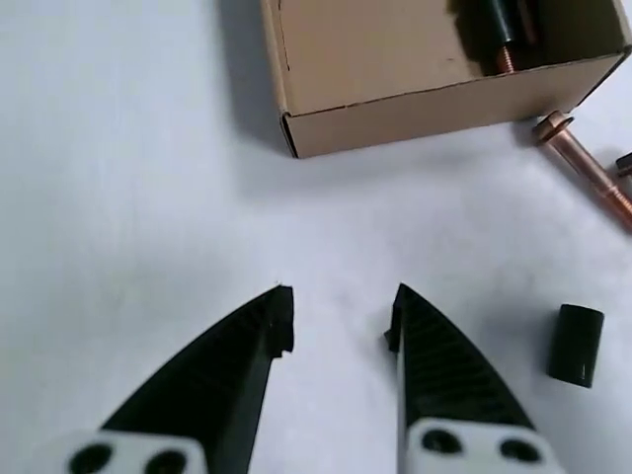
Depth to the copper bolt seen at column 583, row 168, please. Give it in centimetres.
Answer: approximately 22.0 centimetres
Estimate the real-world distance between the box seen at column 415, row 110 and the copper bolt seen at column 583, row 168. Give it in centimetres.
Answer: approximately 9.0 centimetres
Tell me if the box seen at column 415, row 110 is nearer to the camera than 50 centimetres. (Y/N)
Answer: Y
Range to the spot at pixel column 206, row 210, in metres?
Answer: approximately 0.242 metres
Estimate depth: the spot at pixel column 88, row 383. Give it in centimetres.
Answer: approximately 22.6 centimetres
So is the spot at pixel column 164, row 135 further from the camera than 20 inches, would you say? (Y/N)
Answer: N
